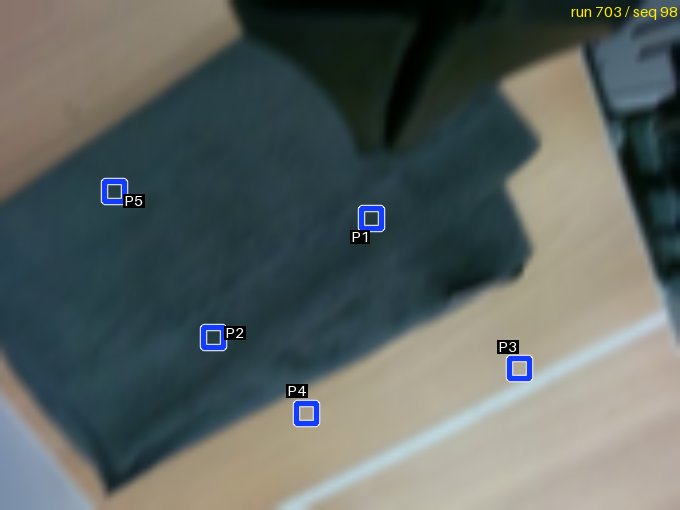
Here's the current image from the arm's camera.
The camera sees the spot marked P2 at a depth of 318 millimetres.
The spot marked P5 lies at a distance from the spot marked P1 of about 181 millimetres.
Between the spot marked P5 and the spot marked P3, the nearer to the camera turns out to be the spot marked P5.
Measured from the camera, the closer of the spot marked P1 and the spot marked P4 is the spot marked P1.
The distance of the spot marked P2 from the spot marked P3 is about 255 millimetres.
